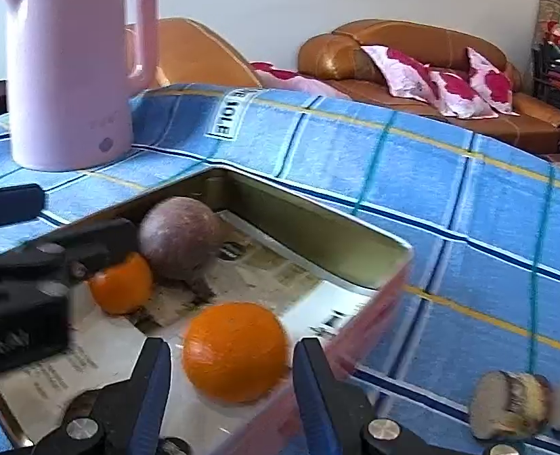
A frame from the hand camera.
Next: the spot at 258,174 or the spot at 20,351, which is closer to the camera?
the spot at 20,351

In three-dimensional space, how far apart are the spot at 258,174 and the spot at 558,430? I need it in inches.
around 12.3in

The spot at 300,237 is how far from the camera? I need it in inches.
around 10.4in

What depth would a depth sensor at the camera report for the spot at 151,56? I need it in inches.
around 17.9in

